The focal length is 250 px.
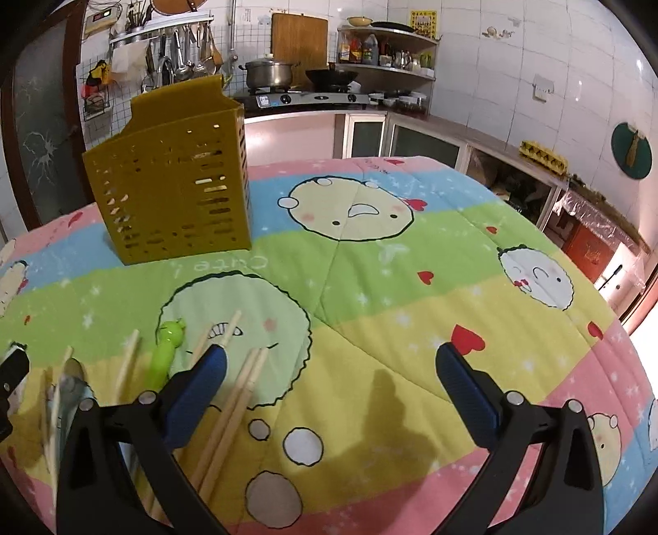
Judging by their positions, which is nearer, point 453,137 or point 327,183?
point 327,183

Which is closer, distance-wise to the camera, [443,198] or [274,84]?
[443,198]

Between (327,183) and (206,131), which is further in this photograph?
(327,183)

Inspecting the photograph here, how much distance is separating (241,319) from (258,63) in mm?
1312

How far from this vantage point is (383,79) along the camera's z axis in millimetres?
1657

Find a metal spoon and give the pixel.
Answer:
(70, 391)

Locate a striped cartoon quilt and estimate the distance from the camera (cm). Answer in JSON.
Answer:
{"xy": [411, 288], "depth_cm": 19.1}

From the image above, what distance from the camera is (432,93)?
1476mm

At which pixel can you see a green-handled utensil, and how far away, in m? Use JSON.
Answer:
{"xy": [165, 350], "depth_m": 0.134}

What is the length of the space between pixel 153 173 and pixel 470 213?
0.348 m

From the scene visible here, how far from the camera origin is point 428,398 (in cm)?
13.0

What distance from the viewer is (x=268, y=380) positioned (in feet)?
0.455

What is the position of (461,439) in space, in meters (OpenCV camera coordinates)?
(0.076, 0.098, 0.108)

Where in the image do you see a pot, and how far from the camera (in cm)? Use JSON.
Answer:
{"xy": [272, 74], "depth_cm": 94.4}

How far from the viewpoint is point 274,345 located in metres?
0.156

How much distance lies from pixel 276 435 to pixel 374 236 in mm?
190

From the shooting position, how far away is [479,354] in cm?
14.6

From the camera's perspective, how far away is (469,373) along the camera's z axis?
7.9 cm

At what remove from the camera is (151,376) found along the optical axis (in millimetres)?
119

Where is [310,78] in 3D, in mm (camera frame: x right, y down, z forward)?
(-114, -1131, 1185)

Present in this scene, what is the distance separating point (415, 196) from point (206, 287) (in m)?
0.269
